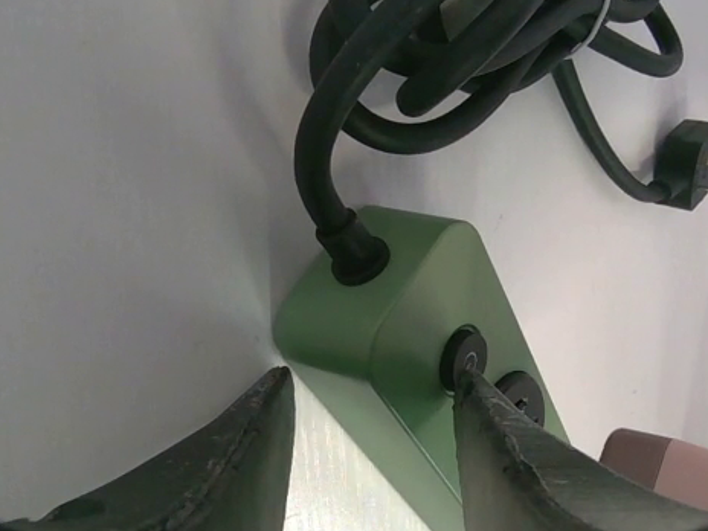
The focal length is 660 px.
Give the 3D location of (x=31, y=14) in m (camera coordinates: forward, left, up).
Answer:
(0.106, 0.050, 0.039)

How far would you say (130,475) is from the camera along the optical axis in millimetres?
86

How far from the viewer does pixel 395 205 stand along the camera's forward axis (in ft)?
0.57

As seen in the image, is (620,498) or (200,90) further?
(200,90)

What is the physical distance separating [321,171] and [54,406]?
6.4 cm

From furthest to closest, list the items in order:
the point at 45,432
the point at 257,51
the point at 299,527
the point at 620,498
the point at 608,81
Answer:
1. the point at 608,81
2. the point at 299,527
3. the point at 257,51
4. the point at 45,432
5. the point at 620,498

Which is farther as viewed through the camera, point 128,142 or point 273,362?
point 273,362

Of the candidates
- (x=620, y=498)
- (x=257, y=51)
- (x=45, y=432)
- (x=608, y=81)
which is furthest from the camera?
(x=608, y=81)

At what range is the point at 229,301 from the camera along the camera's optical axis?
14.1cm

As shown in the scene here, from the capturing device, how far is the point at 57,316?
0.376 ft

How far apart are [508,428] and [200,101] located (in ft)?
0.27

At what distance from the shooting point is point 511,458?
3.52 inches

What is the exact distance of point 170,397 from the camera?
133 mm

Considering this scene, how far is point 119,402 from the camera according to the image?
0.12 metres

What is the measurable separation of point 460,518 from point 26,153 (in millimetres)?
137

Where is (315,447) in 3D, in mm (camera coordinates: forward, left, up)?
(166, 10, -47)

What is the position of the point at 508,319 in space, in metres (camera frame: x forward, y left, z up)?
(0.169, -0.040, -0.014)

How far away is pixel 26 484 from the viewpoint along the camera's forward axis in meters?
0.12

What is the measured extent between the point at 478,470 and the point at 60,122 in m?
0.09

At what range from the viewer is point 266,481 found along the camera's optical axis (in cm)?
10.4

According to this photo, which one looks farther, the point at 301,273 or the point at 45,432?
the point at 301,273

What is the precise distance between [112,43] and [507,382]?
0.12 meters
